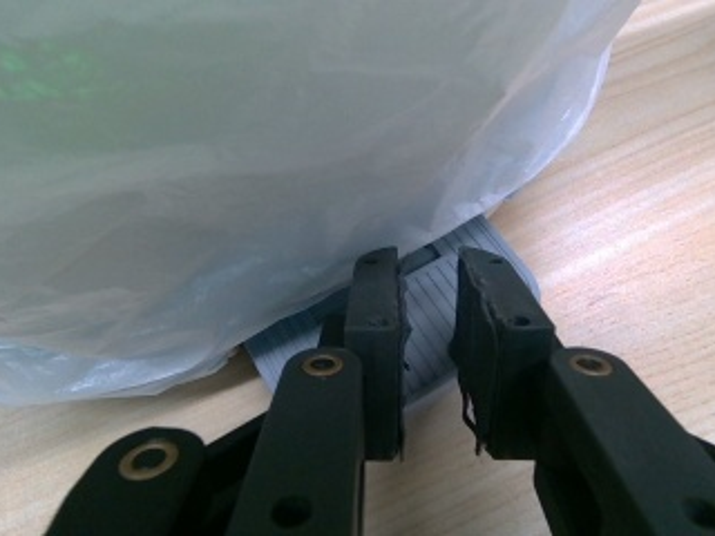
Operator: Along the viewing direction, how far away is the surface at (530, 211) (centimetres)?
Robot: 14.9 cm
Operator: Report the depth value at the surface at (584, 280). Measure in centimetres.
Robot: 13.2 cm
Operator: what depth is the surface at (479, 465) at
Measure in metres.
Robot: 0.109 m
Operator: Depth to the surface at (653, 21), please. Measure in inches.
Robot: 7.9 in
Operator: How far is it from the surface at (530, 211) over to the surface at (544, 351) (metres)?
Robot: 0.088 m
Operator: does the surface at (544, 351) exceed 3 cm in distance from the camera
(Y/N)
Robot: Y
